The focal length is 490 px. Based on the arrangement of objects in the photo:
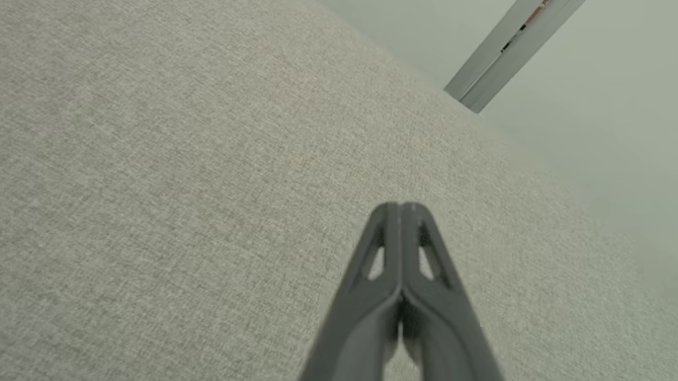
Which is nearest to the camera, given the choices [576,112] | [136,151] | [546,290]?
[136,151]

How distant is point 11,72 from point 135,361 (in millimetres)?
132

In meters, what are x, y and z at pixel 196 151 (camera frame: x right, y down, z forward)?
(-0.063, -0.018, 0.223)

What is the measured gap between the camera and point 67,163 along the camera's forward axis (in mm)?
191

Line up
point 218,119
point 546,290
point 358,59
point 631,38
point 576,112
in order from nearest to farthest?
point 218,119 < point 546,290 < point 358,59 < point 631,38 < point 576,112

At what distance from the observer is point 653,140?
0.736 meters

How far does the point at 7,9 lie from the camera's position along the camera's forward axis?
22.8cm

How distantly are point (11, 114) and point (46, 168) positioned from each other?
1.09 inches

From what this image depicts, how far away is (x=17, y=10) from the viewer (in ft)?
0.753

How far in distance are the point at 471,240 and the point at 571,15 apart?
532 mm

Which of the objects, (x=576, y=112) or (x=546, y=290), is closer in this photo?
(x=546, y=290)

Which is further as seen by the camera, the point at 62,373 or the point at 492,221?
the point at 492,221

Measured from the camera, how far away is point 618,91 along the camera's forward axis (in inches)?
27.68

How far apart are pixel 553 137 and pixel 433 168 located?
1.818ft

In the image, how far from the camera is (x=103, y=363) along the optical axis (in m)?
0.155

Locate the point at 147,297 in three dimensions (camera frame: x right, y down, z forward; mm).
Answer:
(-65, 37, 173)

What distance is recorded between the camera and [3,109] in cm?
19.2

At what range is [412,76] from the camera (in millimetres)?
412

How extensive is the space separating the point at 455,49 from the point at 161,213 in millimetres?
628

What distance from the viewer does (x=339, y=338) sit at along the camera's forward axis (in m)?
0.069

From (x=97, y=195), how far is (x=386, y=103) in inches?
8.17

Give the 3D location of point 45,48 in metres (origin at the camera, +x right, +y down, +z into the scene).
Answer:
(-0.128, -0.062, 0.222)

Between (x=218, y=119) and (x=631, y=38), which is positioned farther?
(x=631, y=38)
